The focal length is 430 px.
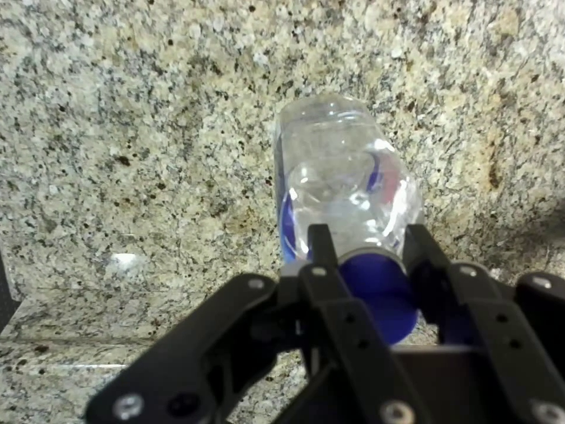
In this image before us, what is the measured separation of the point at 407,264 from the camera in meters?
0.16

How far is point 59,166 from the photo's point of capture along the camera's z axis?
1.365ft

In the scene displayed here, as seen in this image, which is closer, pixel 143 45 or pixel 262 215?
pixel 143 45

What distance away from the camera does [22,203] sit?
0.43 meters

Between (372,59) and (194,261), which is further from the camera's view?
(194,261)

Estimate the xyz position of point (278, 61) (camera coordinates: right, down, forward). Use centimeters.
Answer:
(-0.3, -13.4, 38.5)

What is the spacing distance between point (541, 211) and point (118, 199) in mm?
460

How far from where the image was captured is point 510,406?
72mm

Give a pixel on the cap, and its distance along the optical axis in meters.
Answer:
[378, 300], 0.151 meters

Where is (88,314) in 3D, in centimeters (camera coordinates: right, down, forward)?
(-20.0, 10.6, 45.1)

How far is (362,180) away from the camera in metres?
0.20

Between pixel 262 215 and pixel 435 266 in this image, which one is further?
pixel 262 215

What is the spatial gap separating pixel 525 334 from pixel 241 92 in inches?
13.57

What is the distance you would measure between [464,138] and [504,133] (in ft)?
0.14

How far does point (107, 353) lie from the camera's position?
1.297ft

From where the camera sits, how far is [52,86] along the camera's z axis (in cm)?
38.1

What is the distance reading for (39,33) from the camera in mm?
361

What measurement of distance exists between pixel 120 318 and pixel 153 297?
1.70 inches
